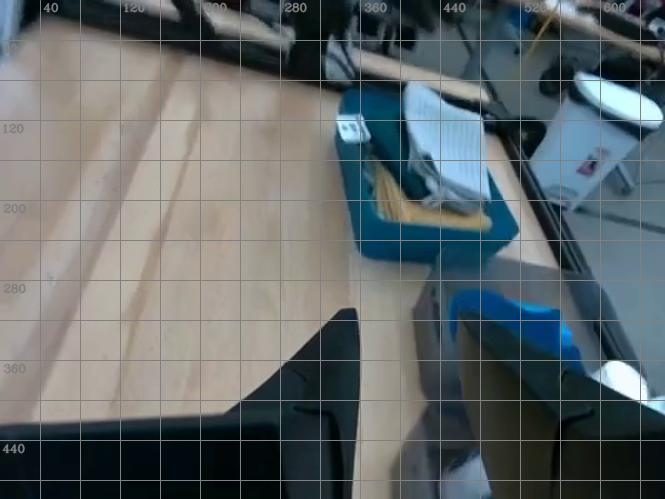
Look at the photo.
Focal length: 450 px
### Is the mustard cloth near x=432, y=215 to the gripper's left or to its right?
right

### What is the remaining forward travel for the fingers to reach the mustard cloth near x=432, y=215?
about 40.1 cm

